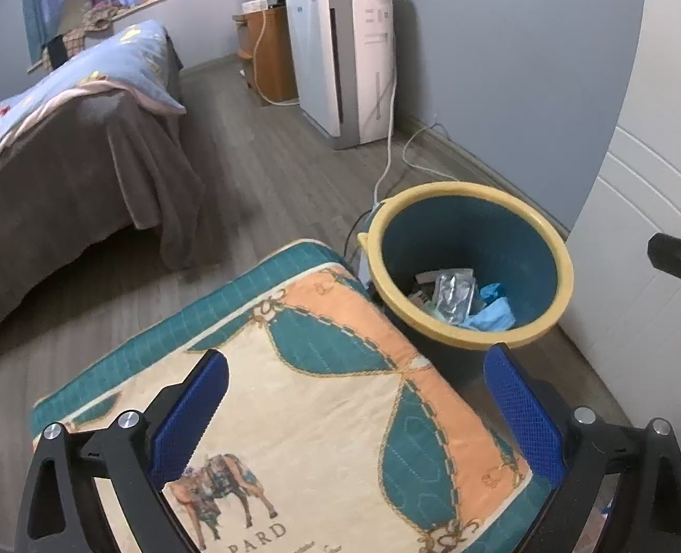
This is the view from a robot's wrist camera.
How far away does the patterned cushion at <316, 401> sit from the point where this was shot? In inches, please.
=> 11.3
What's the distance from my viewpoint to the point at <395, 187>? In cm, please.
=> 86.5
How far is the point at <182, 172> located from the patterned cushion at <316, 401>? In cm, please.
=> 70.2
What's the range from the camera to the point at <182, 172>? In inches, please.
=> 28.6
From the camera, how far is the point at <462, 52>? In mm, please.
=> 645
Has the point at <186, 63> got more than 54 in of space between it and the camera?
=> yep
